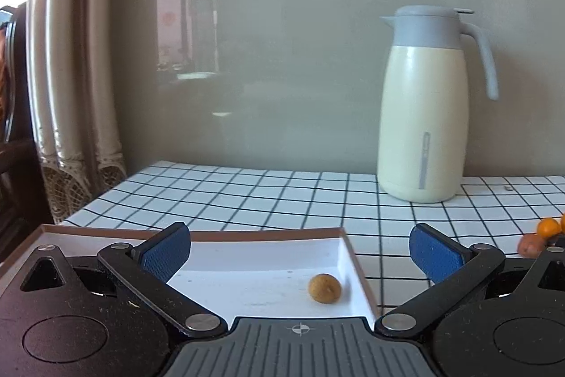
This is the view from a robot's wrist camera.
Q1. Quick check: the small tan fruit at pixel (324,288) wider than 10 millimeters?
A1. yep

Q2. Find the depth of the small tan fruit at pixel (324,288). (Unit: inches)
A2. 10.3 inches

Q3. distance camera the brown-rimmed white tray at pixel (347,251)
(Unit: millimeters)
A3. 283 millimeters

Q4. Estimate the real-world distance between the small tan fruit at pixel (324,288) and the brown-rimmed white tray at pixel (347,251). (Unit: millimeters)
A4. 40 millimeters

